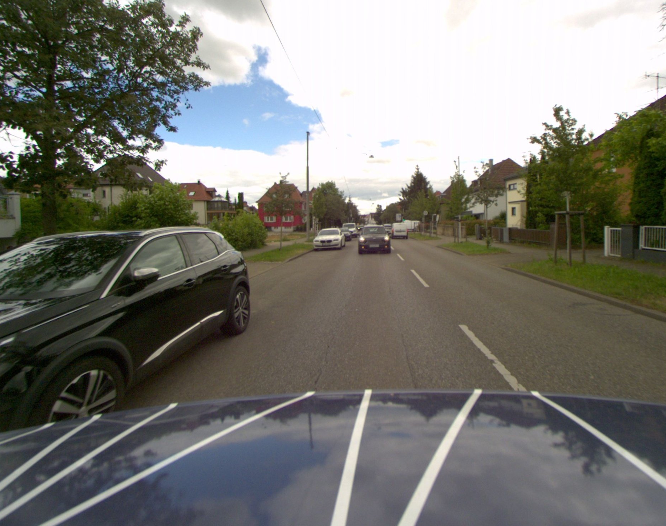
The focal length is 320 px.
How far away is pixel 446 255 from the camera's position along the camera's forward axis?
16.7 meters

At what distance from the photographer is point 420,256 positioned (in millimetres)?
16502

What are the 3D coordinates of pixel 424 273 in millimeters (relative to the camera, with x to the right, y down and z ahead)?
(3152, 343, 10844)

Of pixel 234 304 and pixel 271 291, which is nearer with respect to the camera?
pixel 234 304

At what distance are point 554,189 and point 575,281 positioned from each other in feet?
9.49

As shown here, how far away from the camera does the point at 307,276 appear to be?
1141 cm

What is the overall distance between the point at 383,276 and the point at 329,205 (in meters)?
30.3

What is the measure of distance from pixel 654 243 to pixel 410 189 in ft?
225

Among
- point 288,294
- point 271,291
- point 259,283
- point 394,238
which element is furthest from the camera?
point 394,238

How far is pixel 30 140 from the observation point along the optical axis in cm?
473

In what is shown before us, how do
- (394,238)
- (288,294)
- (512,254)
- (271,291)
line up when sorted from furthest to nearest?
(394,238) → (512,254) → (271,291) → (288,294)

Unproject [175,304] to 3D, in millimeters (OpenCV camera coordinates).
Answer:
(-1627, 419, 3709)

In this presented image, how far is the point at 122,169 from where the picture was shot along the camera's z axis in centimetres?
635

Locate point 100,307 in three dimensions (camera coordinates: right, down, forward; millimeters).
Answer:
(-1823, 333, 2871)

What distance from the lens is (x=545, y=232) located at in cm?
1573

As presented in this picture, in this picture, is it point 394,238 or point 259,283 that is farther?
point 394,238

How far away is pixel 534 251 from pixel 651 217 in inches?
236

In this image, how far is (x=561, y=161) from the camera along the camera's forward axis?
29.1ft

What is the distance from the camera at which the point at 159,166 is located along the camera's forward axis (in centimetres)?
621

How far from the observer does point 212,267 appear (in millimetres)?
4713

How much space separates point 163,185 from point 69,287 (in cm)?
1555

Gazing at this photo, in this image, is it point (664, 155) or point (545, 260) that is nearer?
point (664, 155)

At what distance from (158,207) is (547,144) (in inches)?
683
